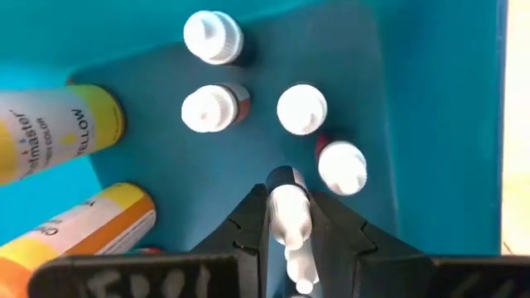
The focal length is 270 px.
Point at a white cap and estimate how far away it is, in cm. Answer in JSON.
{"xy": [212, 30], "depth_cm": 8.6}
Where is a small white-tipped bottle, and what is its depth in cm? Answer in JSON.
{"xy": [216, 107], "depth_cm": 9.6}
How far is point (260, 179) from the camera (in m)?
0.144
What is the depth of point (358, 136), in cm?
13.0
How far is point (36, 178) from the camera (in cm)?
16.9
